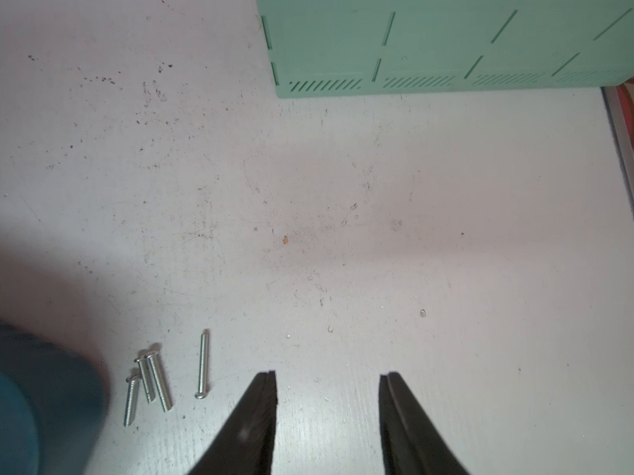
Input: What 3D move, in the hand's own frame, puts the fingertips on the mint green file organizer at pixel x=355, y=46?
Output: Right 1.4cm, up 11.7cm, forward 16.6cm
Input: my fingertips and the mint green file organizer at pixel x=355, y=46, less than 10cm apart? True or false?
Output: False
